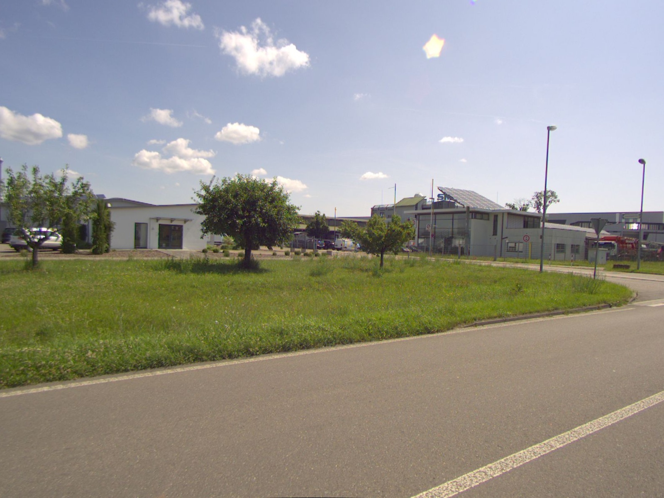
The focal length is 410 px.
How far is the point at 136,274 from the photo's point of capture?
1329 cm

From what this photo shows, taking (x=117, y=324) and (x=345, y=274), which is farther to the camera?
(x=345, y=274)

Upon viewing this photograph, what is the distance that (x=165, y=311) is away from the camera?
8.83 meters

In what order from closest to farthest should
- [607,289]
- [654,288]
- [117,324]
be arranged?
1. [117,324]
2. [607,289]
3. [654,288]

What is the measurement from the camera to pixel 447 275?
2085cm

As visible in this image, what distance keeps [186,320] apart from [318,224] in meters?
70.5

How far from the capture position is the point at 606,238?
5885 centimetres

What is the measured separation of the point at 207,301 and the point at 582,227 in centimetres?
6531

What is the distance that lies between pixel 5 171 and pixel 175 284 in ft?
21.8

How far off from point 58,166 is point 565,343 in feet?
48.9

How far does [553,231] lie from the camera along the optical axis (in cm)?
5690

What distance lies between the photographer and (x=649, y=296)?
1568 cm

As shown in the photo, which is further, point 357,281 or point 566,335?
point 357,281

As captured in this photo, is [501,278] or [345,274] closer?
[345,274]

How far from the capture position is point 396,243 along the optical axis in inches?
915

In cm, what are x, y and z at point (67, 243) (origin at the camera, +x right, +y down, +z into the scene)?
(-1880, -39, 2836)

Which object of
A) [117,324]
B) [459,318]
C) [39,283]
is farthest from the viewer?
[39,283]

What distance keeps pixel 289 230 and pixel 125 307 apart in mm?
10444

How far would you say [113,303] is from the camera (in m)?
8.71

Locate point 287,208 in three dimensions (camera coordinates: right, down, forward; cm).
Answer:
(-203, -176, 1841)

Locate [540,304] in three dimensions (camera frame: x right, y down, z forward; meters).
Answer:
(5.29, 1.36, 10.60)

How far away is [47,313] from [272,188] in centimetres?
1134

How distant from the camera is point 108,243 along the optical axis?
3114cm
